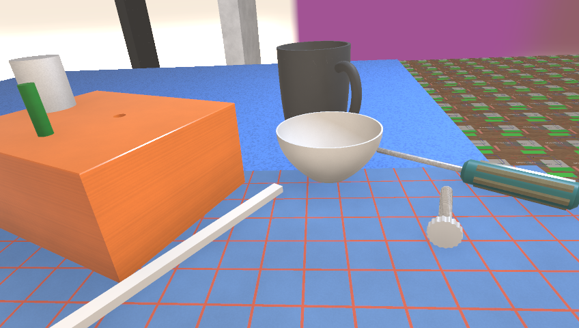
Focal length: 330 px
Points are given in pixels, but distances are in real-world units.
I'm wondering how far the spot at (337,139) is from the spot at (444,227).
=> about 14.1 centimeters
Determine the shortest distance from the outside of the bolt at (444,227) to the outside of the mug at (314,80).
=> about 11.4 centimeters
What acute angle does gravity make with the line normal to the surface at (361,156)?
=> about 72°
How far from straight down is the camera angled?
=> about 64°
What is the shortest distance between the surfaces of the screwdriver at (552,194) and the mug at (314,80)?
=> about 3.9 centimeters
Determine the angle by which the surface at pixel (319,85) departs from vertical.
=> about 2°
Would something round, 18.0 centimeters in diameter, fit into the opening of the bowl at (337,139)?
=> nope
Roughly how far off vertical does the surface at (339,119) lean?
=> about 12°
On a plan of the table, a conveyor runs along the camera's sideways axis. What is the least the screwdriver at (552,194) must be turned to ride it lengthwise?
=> about 40°
